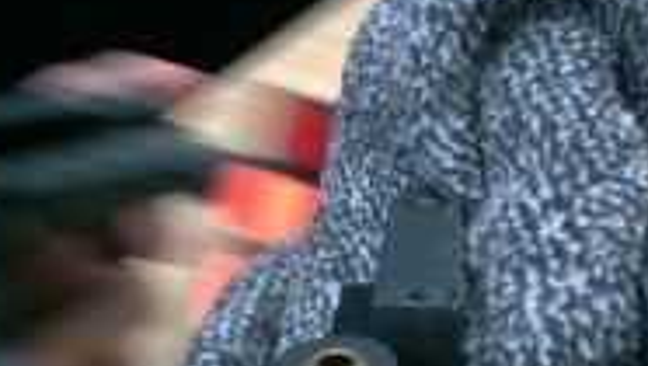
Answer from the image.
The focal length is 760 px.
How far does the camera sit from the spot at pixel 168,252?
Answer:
roughly 23.2 centimeters
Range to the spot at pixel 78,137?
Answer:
roughly 21.7 centimeters
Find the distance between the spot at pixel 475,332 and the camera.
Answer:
roughly 8.1 centimeters
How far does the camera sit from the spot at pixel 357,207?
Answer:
roughly 10.9 centimeters
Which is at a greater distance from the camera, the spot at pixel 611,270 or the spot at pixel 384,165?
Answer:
the spot at pixel 384,165
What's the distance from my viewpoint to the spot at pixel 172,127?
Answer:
roughly 22.1 centimeters
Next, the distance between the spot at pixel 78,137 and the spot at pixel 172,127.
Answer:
roughly 2.4 centimeters
